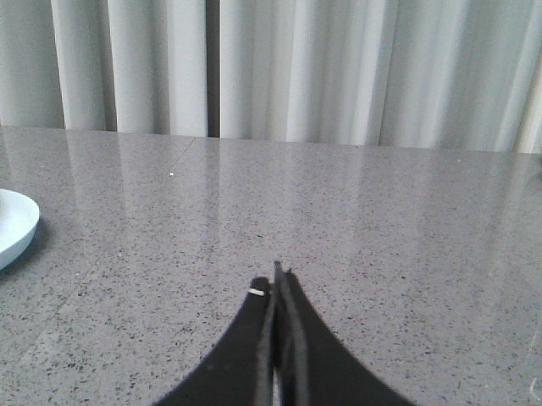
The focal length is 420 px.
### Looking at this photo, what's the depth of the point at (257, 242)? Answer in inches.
14.3

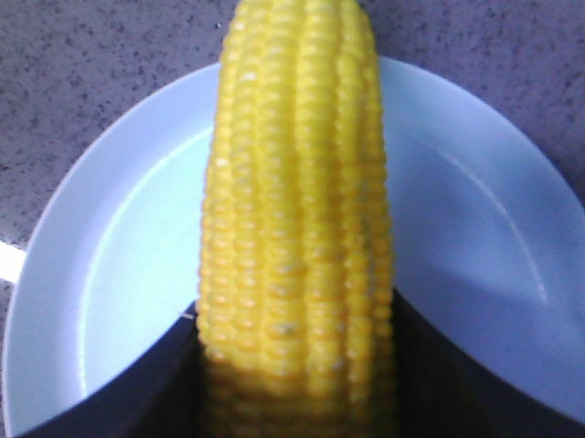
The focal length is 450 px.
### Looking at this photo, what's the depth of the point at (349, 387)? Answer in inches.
3.4

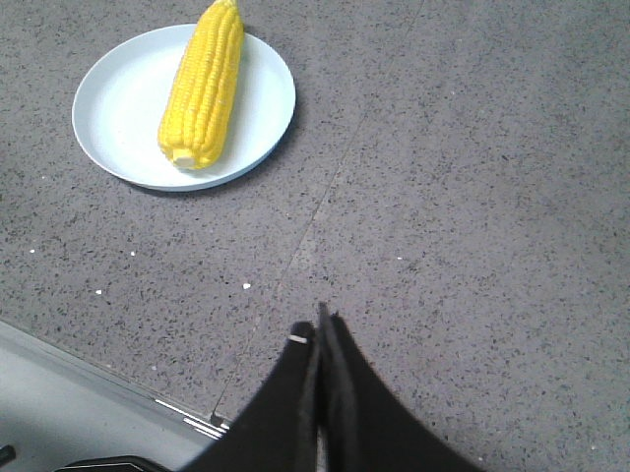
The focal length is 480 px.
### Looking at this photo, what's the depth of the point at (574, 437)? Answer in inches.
11.7

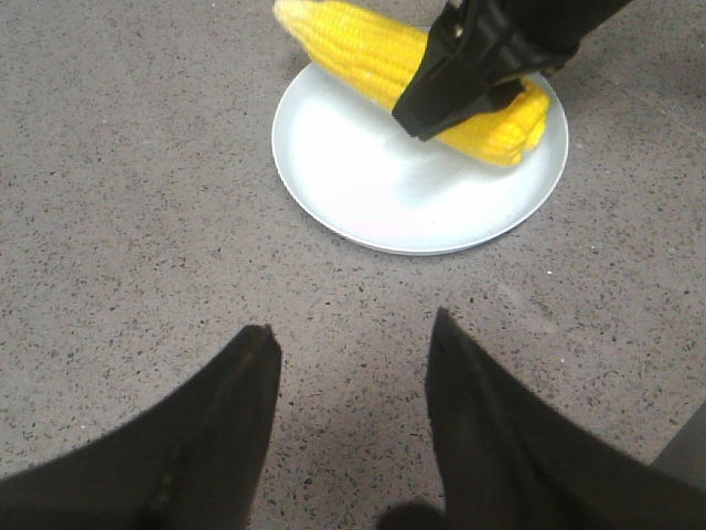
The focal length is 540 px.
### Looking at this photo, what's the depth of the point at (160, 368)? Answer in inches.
11.5

